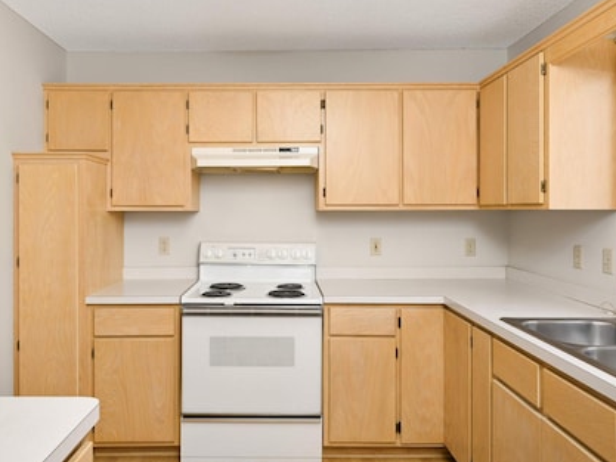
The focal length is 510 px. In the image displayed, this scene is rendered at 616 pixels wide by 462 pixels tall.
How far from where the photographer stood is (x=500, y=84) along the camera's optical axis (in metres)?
2.70

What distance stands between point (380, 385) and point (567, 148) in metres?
1.49

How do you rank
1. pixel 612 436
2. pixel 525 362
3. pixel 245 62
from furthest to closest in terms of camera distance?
pixel 245 62
pixel 525 362
pixel 612 436

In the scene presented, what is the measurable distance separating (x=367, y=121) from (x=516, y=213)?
113 centimetres

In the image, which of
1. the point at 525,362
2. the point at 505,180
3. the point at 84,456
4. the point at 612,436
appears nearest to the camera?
the point at 84,456

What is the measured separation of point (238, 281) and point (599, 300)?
77.4 inches

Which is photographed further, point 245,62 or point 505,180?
point 245,62

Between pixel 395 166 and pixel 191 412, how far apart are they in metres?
1.79

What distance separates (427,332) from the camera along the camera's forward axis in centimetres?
277

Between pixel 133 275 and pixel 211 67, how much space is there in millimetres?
1455

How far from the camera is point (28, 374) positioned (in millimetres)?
2546

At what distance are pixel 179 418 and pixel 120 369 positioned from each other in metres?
0.41

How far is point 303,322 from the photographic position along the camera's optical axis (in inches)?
106

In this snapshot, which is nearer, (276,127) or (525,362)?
(525,362)

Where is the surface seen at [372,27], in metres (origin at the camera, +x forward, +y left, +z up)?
(2.87, -0.37, 1.16)

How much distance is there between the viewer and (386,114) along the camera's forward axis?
3.02 metres

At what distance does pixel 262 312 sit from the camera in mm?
2663

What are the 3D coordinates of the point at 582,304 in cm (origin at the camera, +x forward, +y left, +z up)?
(247, -128, -34)

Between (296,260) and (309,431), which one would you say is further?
(296,260)

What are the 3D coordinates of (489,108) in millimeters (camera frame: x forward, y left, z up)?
(2853, -1005, 685)

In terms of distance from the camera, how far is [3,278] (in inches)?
95.9

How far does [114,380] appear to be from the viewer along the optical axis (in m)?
2.69

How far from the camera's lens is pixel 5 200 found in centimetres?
244
